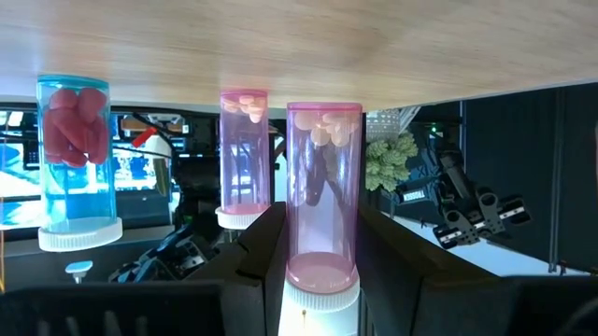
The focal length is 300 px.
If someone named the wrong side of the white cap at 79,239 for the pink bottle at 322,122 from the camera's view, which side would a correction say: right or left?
right
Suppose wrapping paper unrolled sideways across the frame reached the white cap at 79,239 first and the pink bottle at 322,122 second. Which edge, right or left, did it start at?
left
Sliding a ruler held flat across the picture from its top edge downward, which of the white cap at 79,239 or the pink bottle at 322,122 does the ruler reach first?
the pink bottle
